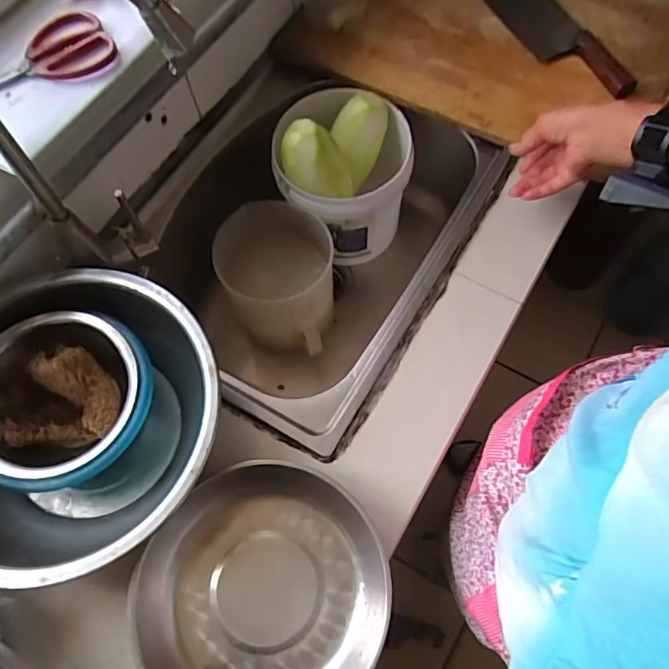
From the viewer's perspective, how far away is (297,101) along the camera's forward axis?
830mm

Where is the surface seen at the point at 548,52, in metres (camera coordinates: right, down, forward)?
(0.313, -0.407, 0.766)

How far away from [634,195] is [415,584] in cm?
107.0

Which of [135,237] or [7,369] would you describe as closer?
[7,369]

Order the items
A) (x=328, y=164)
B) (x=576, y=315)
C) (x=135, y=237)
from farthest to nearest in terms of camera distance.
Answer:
(x=576, y=315), (x=328, y=164), (x=135, y=237)

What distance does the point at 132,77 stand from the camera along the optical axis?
0.56 m

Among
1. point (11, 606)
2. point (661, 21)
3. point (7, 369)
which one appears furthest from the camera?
point (661, 21)

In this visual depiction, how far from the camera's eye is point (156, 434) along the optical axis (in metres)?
0.59

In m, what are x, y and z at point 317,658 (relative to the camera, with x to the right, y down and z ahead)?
(-0.016, 0.318, 0.476)

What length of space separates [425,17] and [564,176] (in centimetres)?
38.0

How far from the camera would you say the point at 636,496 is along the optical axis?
0.25 metres

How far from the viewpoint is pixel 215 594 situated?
0.51m

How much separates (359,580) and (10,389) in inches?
16.82

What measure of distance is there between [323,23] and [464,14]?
220 mm

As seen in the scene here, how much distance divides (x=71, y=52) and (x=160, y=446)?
0.43m

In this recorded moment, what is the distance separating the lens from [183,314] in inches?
21.72

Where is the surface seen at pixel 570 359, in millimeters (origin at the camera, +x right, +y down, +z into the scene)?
(710, 78, 1505)

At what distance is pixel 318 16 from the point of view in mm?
788

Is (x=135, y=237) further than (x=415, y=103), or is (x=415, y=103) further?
(x=415, y=103)

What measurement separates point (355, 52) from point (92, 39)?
38.5 cm

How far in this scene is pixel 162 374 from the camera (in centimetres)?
61.2

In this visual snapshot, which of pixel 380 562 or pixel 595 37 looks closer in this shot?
pixel 380 562

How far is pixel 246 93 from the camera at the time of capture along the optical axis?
81.1 cm
